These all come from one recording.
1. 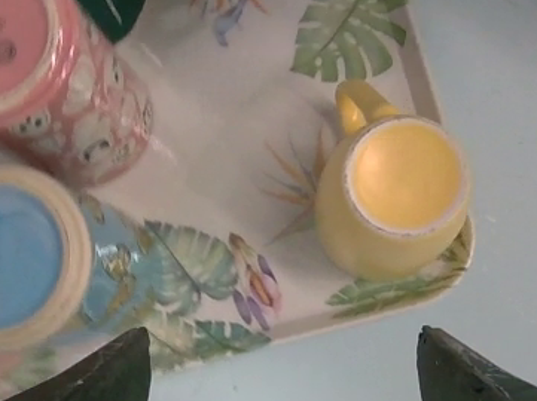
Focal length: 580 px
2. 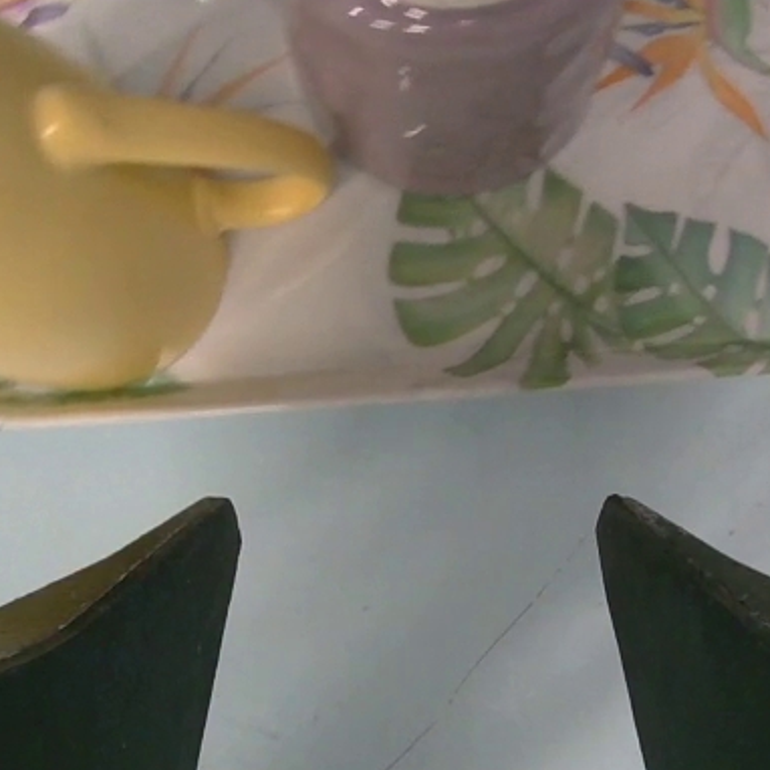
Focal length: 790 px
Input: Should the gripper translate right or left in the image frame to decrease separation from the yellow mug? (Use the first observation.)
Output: right
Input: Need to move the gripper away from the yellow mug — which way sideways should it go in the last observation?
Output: right
